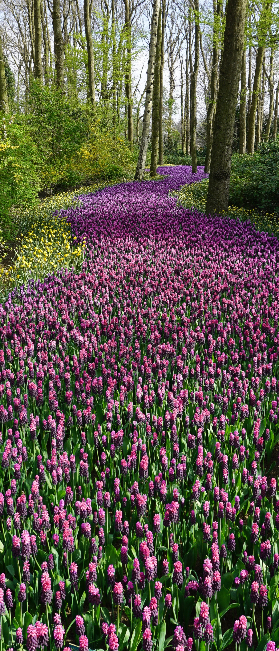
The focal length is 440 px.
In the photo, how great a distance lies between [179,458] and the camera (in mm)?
2613

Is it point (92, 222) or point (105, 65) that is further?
point (105, 65)

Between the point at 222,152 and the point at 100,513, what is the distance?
29.1ft

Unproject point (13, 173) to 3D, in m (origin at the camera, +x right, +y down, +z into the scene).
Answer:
(-2.58, -3.11, 8.95)

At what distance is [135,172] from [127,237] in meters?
16.2

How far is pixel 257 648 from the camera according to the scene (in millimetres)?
1657

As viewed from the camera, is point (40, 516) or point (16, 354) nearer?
point (40, 516)

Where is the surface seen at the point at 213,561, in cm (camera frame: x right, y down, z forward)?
(30, 94, 174)

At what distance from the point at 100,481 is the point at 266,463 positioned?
133cm

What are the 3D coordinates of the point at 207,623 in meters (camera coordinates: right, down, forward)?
(0.23, 0.99, 1.45)

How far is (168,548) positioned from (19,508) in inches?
27.9

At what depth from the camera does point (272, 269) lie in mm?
6035

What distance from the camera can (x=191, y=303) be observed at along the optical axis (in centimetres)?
489

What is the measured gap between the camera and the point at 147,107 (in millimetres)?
16078

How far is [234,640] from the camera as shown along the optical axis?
1683 millimetres

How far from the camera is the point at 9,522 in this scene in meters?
2.02

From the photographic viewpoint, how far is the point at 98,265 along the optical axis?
22.2ft

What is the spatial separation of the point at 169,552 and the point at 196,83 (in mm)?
22917

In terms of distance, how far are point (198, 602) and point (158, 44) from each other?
27.6 metres

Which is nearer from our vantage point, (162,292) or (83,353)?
(83,353)

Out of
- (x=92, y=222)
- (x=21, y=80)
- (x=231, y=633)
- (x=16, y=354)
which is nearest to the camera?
(x=231, y=633)

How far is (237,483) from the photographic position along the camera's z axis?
246cm

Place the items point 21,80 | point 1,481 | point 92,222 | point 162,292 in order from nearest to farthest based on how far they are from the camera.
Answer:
1. point 1,481
2. point 162,292
3. point 92,222
4. point 21,80
